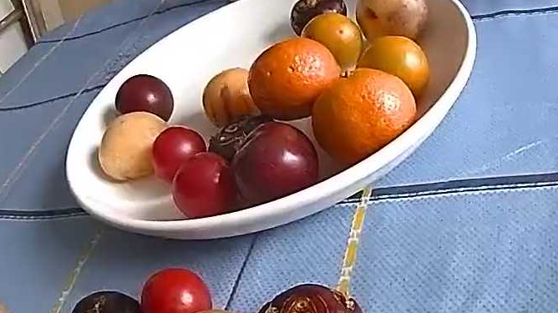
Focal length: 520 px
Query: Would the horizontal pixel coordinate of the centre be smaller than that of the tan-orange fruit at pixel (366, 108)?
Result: yes
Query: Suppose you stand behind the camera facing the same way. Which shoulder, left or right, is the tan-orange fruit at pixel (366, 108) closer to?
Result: right
